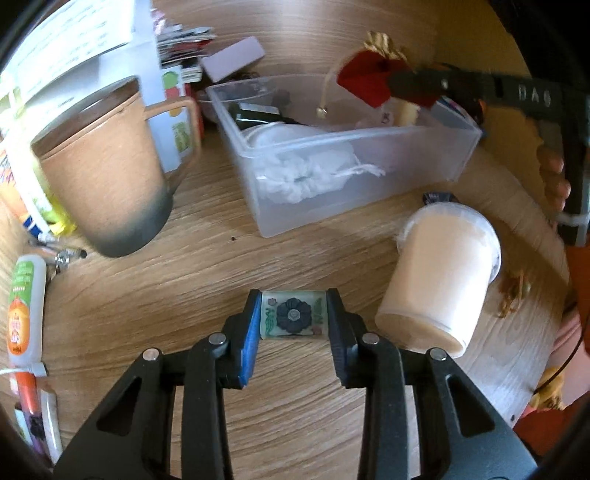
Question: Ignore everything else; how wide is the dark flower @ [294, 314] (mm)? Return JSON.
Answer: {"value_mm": 17}

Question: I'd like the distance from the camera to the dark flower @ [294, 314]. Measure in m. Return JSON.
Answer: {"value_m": 0.110}

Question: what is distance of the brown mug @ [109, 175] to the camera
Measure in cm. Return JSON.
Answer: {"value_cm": 9.5}

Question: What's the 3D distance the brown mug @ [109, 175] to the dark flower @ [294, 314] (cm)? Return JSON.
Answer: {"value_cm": 13.0}

